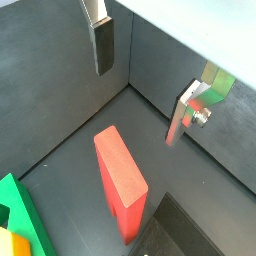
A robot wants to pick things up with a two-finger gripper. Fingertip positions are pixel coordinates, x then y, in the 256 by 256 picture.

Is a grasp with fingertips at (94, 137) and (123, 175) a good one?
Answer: No

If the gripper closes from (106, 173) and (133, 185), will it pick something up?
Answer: No

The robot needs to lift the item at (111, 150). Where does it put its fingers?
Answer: [[100, 194], [137, 165]]

